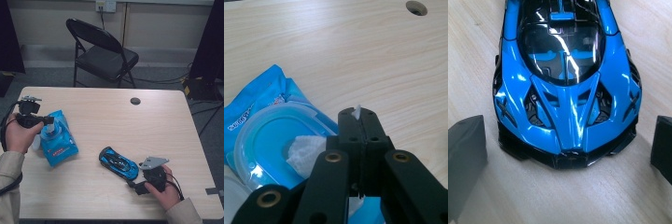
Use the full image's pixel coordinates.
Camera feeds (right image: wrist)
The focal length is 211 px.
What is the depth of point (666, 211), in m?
0.090
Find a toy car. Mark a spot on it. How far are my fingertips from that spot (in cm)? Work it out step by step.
Where the fingertips would meet: at (566, 126), depth: about 11.2 cm
Toy car: at (568, 86), depth: about 9.6 cm
Forward = object depth - fingertip depth = 9.6 - 11.2 = -1.6 cm
Right of the fingertips: about -0.1 cm
Down from the fingertips: about -1.9 cm
Distance = sqrt(forward^2 + right^2 + down^2) = sqrt((-1.6)^2 + (-0.1)^2 + (-1.9)^2) = 2.5 cm
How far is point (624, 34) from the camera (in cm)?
14.4
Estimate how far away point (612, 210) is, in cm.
9.1
